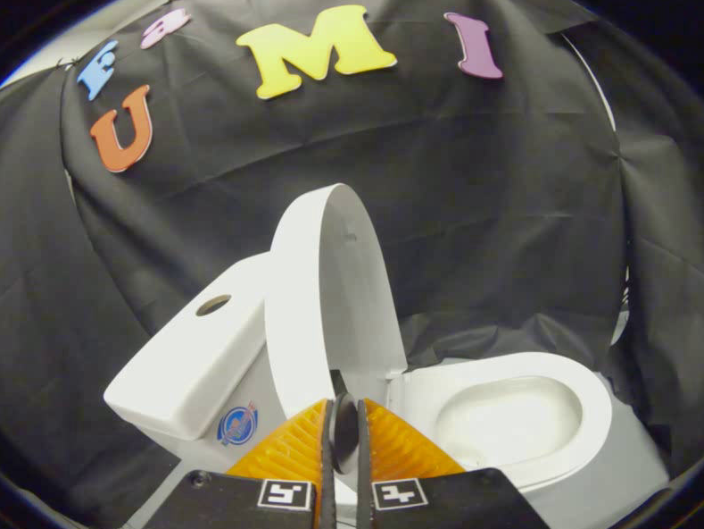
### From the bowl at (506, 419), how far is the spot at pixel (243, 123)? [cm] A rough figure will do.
About 108 cm, straight-line.

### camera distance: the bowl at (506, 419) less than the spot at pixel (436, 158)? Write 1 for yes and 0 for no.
1

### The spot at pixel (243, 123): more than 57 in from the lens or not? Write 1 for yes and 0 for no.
0

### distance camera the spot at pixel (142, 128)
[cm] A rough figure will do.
67 cm, roughly.

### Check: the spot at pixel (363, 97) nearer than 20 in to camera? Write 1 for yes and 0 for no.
0

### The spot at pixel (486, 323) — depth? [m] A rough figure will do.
About 1.04 m.

